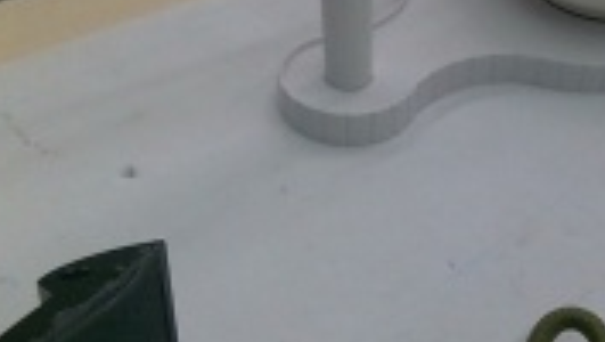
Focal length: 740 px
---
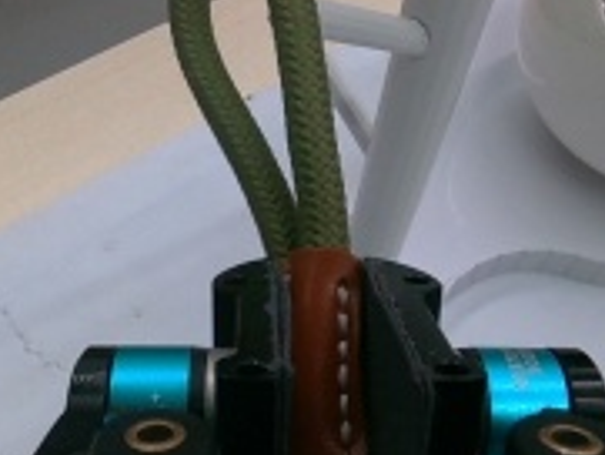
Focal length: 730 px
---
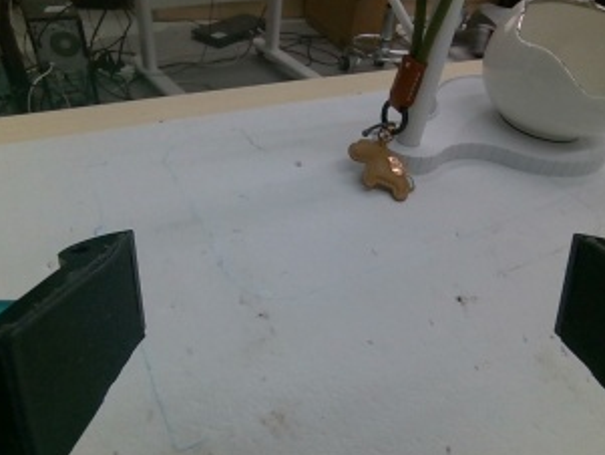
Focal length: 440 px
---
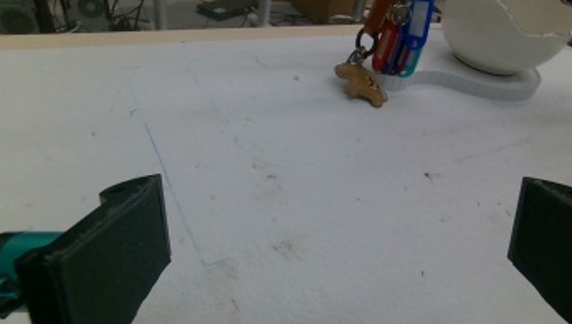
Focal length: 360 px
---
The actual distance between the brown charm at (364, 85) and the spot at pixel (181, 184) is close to 0.193 metres.
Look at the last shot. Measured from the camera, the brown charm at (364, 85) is 0.328 metres away.
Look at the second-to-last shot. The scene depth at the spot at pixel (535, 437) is 0.196 metres.
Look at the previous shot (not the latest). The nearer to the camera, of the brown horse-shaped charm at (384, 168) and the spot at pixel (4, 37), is the brown horse-shaped charm at (384, 168).
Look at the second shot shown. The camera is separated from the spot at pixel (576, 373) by 0.079 metres.
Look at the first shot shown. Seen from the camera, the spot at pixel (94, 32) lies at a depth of 0.398 metres.
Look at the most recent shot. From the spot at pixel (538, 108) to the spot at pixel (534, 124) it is 0.045 metres.
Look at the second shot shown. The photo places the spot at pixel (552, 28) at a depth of 0.267 metres.
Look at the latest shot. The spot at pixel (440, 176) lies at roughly 0.258 metres from the camera.
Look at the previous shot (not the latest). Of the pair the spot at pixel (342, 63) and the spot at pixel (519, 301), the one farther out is the spot at pixel (342, 63).
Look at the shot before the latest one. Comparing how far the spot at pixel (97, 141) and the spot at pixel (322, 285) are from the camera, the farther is the spot at pixel (97, 141).
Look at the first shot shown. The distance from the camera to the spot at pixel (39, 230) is 0.281 metres.
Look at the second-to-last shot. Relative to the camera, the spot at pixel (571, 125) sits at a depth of 0.350 metres.
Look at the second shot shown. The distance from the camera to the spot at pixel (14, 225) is 0.288 metres.
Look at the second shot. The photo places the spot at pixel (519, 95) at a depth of 0.332 metres.
